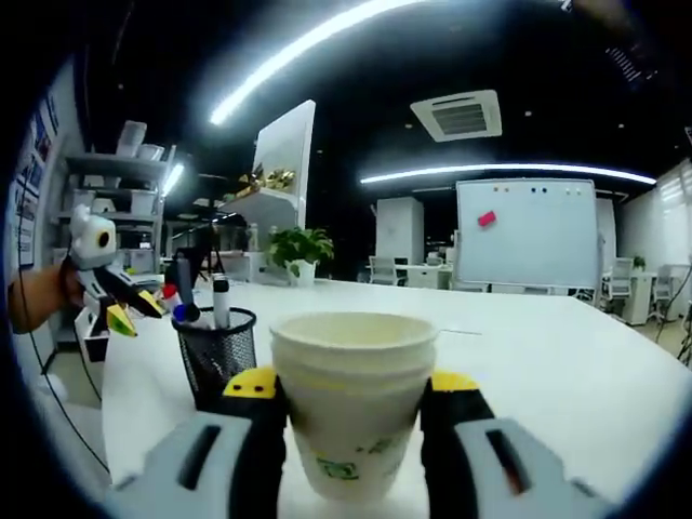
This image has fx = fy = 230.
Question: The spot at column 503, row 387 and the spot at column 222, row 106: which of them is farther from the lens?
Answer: The farther one is the spot at column 222, row 106.

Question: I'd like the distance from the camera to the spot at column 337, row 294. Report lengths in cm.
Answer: 92.6 centimeters.

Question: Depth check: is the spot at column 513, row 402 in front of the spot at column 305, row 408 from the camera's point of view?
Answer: no

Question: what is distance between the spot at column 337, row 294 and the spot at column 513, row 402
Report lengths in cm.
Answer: They're about 79.6 centimeters apart.

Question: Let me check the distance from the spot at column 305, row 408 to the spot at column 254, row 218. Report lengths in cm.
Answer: Around 184.0 centimeters, point to point.

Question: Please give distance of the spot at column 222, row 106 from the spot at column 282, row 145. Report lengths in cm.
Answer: Just about 141.3 centimeters.

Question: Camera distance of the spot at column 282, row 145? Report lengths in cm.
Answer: 154.9 centimeters, roughly.

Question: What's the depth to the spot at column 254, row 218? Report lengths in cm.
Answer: Close to 168.1 centimeters.

